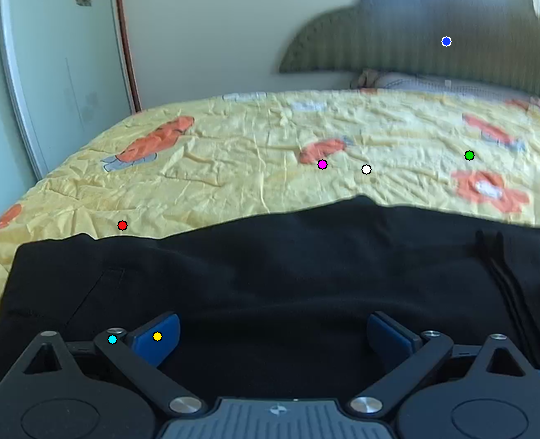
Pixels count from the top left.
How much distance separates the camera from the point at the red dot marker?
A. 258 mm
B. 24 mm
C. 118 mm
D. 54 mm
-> A
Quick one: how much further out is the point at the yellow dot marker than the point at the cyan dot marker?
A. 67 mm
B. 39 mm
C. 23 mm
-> C
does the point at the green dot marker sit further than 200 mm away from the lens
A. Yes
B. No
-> A
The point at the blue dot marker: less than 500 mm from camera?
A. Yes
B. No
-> B
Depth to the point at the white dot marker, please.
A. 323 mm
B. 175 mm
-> A
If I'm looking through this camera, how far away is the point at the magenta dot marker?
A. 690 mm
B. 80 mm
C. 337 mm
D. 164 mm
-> C
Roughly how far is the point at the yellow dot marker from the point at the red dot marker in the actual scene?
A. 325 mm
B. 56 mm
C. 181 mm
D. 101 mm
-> C
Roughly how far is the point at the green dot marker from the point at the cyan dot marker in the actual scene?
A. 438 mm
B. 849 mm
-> A
